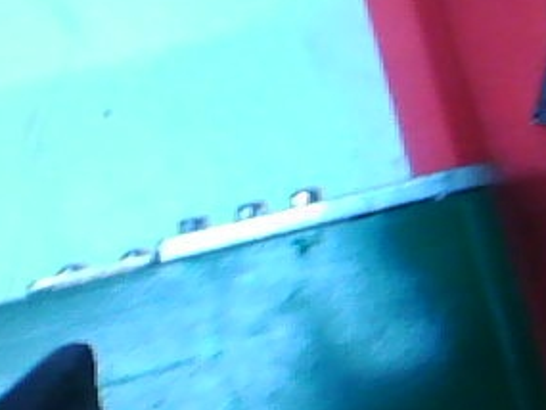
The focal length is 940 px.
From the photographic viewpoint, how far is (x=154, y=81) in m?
0.301

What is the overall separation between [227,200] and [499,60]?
0.307 feet

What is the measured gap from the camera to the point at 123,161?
0.300 meters

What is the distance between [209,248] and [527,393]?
0.256ft

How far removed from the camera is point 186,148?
0.974 ft

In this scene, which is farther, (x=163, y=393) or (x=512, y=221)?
(x=512, y=221)

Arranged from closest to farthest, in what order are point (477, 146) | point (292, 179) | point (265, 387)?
point (265, 387) → point (477, 146) → point (292, 179)

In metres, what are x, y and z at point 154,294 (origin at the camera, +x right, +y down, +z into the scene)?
(-0.027, 0.020, 0.219)

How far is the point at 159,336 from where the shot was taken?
0.715 feet

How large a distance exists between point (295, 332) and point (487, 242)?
1.87 inches

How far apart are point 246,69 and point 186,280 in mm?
98

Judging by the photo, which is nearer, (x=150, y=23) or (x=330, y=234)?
(x=330, y=234)

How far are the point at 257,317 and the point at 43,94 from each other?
0.130 m

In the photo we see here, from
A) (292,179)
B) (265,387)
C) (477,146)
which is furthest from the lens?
(292,179)

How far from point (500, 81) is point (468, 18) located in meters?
0.022

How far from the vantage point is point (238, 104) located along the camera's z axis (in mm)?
295

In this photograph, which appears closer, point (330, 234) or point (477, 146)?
point (330, 234)

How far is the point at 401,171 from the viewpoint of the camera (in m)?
0.285

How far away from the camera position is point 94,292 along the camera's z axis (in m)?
0.222

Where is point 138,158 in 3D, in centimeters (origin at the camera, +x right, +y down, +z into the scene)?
(-4.2, -1.5, 29.9)

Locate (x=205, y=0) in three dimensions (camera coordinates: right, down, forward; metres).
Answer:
(-0.021, -0.065, 0.300)

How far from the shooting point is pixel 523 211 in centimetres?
27.2

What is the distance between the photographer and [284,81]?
0.293 metres
